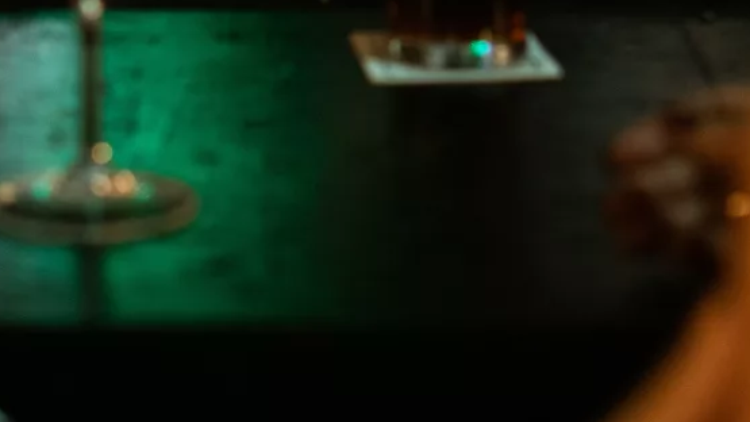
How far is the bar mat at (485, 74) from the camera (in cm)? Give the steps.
Edges: (356, 59), (555, 59)
Physical size ~ 10.5 cm
Size in pixels = 555 - 356 = 199 px
Focal length ~ 2180 px
Depth = focal length * physical size / size in pixels = 2180 * 10.5 / 199 = 115.0 cm
